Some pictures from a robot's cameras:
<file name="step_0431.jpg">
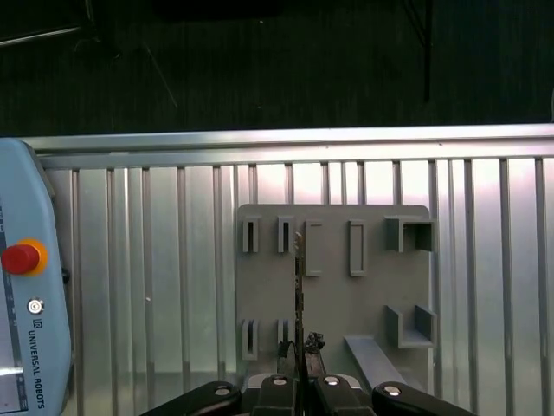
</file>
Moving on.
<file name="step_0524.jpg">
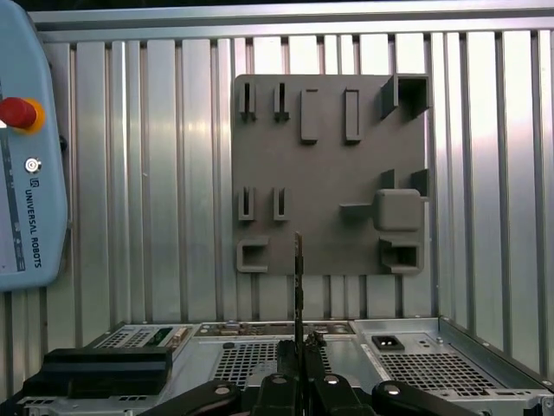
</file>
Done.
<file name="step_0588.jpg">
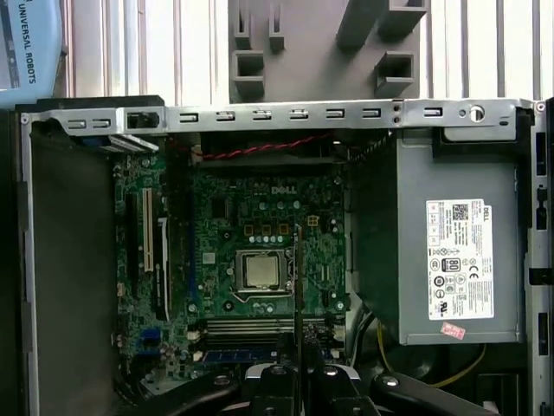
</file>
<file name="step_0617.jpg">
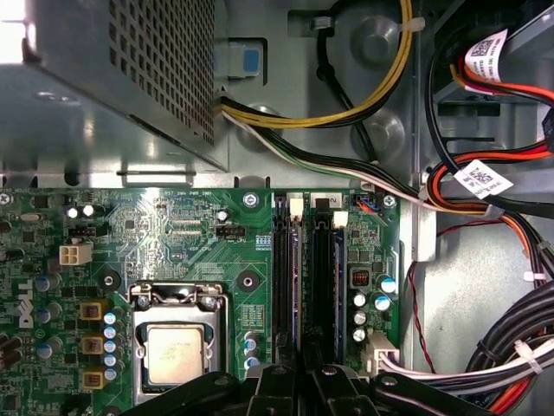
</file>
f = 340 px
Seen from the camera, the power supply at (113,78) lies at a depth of 60 mm.
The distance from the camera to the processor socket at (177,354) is 178 mm.
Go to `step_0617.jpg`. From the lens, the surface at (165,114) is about 88 mm away.
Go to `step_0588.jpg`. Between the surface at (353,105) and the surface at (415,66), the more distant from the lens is the surface at (415,66).
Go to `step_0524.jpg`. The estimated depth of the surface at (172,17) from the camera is 376 mm.
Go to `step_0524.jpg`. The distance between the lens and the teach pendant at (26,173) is 340 mm.
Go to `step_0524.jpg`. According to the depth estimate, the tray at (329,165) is 369 mm from the camera.
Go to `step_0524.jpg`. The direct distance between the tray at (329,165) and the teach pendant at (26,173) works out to 309 mm.
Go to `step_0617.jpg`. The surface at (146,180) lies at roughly 185 mm from the camera.
